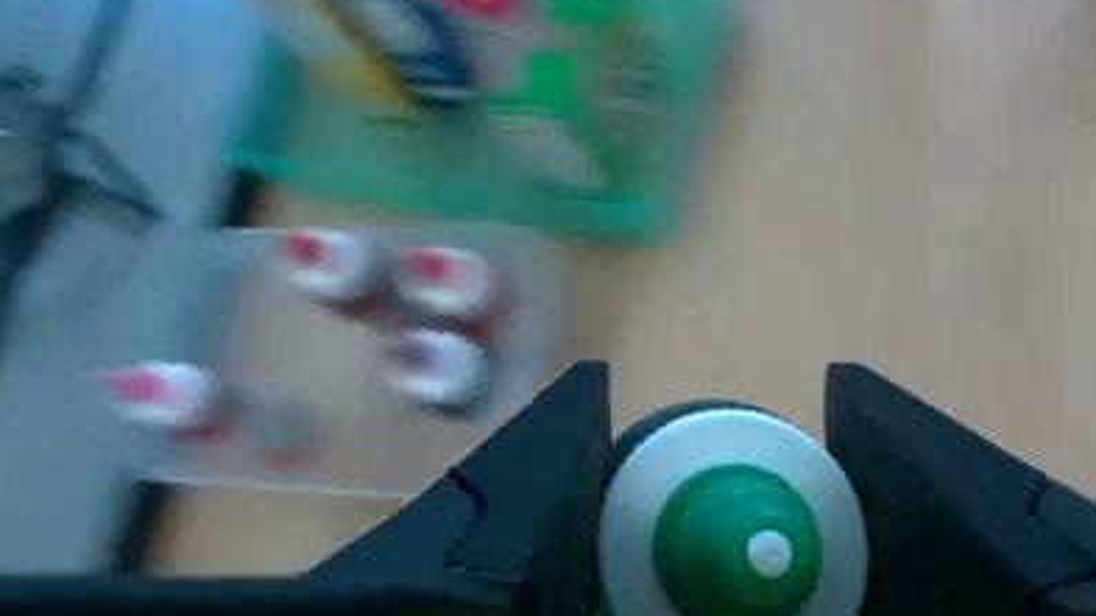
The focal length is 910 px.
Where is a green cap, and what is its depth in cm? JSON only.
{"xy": [737, 530], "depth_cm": 8.0}
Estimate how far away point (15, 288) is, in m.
1.71
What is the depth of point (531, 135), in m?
0.38
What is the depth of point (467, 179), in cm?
50.8
